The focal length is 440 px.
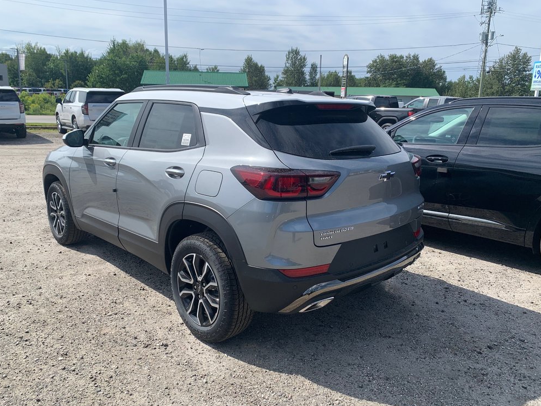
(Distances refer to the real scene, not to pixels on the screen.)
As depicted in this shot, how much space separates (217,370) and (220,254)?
787 mm

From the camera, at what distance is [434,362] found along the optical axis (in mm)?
3129

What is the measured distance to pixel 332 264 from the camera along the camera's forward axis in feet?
9.44

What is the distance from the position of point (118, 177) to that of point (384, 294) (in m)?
2.71

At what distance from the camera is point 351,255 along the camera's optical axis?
2.96 meters

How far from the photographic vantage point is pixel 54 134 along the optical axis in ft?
62.6

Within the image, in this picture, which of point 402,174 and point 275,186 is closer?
point 275,186

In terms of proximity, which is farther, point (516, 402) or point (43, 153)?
point (43, 153)

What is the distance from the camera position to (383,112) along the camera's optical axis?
59.1 ft

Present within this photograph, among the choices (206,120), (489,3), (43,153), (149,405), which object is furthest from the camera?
(489,3)

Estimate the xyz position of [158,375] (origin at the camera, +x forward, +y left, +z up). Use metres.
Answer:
(2.95, 0.74, -1.14)

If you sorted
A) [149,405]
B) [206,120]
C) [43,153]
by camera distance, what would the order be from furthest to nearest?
[43,153]
[206,120]
[149,405]

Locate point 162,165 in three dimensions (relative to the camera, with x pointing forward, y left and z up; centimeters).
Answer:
(349, 85, 29)

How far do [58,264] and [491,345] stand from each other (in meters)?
4.20

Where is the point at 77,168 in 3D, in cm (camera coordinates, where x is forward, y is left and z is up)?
(470, 205, 36)

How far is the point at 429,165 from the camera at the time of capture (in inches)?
211

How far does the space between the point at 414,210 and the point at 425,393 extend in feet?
4.38

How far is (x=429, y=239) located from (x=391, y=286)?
6.15 ft

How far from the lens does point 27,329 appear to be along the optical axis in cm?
346

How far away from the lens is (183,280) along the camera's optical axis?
3423 millimetres

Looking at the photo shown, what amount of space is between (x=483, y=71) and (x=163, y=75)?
45837mm

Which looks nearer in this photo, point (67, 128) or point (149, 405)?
point (149, 405)

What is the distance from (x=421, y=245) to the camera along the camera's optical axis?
3649mm
